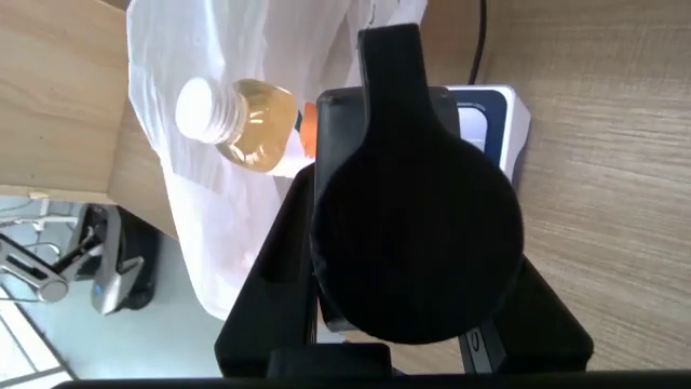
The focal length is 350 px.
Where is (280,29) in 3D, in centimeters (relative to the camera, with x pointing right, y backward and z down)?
(-5.7, -31.3, -14.6)

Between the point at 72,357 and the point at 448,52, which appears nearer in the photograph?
the point at 448,52

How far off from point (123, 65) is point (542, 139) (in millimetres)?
672

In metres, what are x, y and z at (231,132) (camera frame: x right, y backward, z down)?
(-0.071, -0.223, -0.039)

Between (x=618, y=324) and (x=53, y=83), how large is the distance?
2.513ft

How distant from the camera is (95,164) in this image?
0.63 m

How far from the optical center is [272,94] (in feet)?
0.78

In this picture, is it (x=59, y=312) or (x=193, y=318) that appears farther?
(x=59, y=312)

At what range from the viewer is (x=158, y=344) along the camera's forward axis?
1.64 m

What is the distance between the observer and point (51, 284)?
1456mm

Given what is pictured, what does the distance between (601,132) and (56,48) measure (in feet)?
2.38

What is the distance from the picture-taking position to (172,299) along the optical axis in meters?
1.63

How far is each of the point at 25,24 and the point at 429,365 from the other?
70.3cm

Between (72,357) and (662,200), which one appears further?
(72,357)

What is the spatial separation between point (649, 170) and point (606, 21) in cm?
11.6

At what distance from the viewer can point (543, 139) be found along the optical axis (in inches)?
10.51

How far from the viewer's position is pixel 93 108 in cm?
60.6

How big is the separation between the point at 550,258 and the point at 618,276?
0.131 feet

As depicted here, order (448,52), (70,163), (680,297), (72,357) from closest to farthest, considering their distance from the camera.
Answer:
(680,297) < (448,52) < (70,163) < (72,357)

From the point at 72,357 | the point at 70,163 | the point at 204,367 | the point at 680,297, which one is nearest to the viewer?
the point at 680,297

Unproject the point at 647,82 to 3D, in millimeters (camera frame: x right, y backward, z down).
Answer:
(207, -239, -76)

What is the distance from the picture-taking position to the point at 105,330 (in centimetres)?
190.0

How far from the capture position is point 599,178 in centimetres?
24.4
